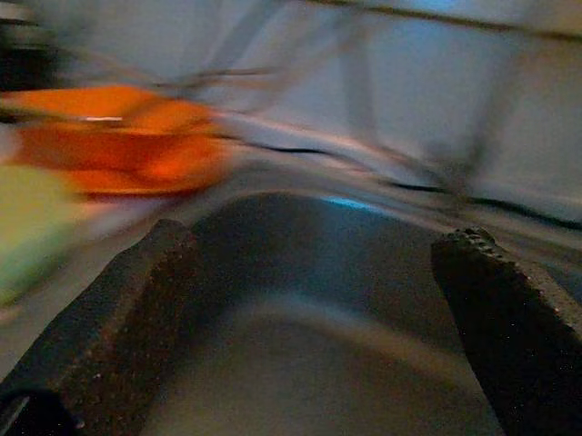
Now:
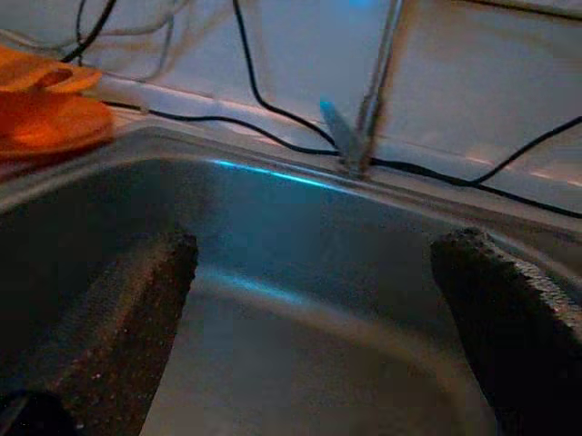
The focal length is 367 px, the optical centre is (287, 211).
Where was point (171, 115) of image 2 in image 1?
[267, 146]
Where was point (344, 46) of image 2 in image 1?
[451, 87]
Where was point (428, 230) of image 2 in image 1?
hidden
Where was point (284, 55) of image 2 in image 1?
[386, 94]
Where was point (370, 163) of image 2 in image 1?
[468, 201]
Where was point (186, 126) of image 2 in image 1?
[283, 158]
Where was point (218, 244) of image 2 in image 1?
[311, 275]
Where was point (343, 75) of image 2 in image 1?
[447, 115]
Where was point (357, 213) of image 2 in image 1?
hidden
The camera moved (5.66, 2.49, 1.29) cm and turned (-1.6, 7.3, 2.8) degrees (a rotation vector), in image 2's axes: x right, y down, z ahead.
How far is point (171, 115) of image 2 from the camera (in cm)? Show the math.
Same point in image 1: (267, 146)
Lens distortion: small
With the camera's turn undone = (267, 146) rotated by (1.6, -7.3, -2.8) degrees = (216, 136)
Shift in x = 216 - 171 = 45 px
Pixels from centre = 216 - 287 = -71 px
Depth = (focal length * move right - pixels from centre * move ahead) / shift = (367 * 5.66 - (-71) * 1.29) / 45 = (2077.22 - (-91.59)) / 45 = 2168.81 / 45 = 48.2 cm
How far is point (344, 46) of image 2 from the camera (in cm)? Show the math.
Same point in image 1: (451, 87)
Lens distortion: small
With the camera's turn undone = (451, 87) rotated by (1.6, -7.3, -2.8) degrees = (393, 75)
Shift in x = 393 - 344 = 49 px
Pixels from centre = 393 - 287 = 106 px
Depth = (focal length * move right - pixels from centre * move ahead) / shift = (367 * 5.66 - 106 * 1.29) / 49 = (2077.22 - 136.74) / 49 = 1940.48 / 49 = 39.6 cm
